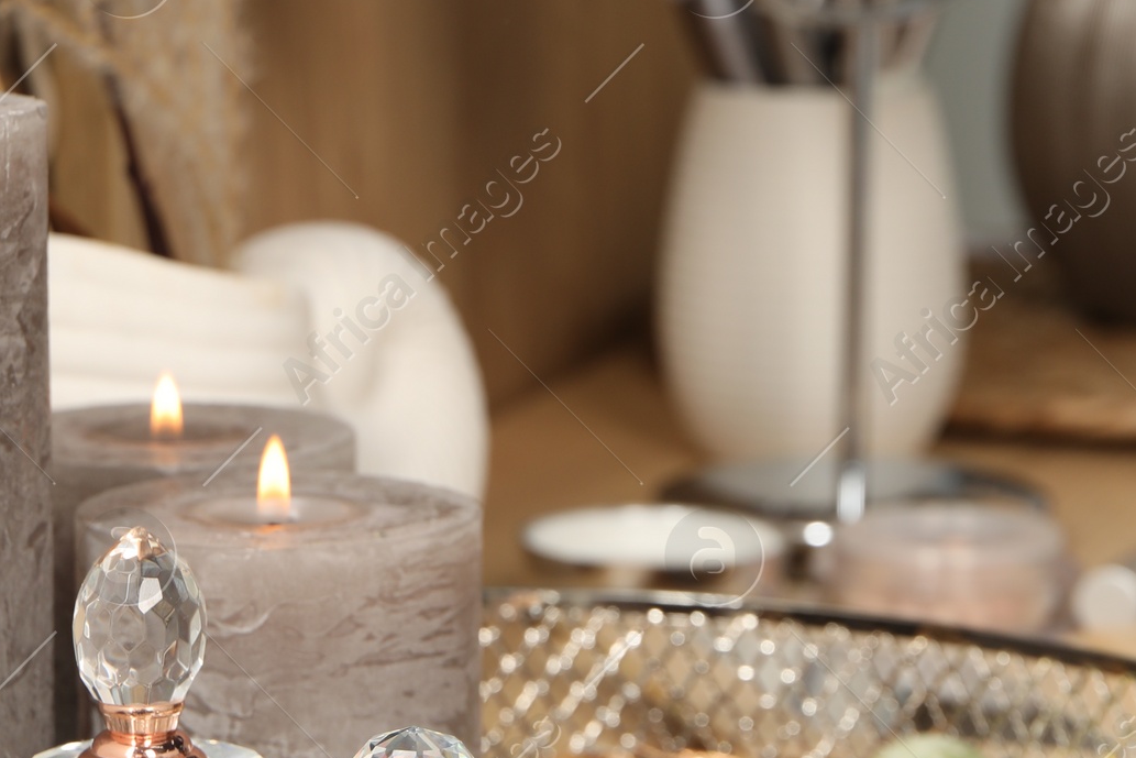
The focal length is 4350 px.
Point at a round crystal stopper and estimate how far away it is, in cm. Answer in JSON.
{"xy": [139, 623], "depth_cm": 68.6}
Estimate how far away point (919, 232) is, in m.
1.281
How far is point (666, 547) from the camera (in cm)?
116.4
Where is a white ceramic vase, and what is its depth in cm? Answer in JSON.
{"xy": [795, 270], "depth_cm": 126.7}
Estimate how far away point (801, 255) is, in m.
1.267
